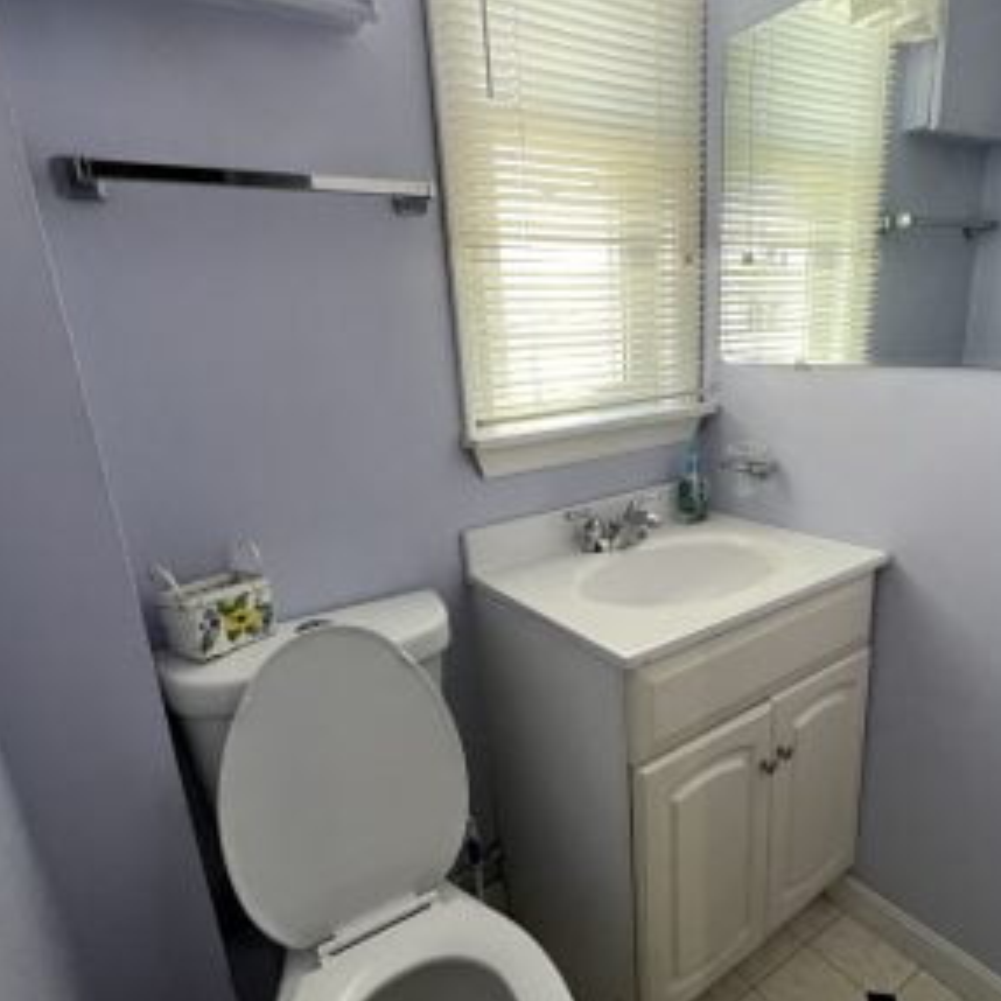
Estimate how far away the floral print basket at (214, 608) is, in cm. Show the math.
Edge pixels: (158, 622), (271, 586)
Physical size ≈ 18.6 cm
Size in pixels = √((271 − 158)² + (622 − 586)²) = 119 px
Focal length ≈ 700 px
Depth = focal length × physical size ÷ size in pixels = 700 × 18.6 ÷ 119 = 109.4 cm
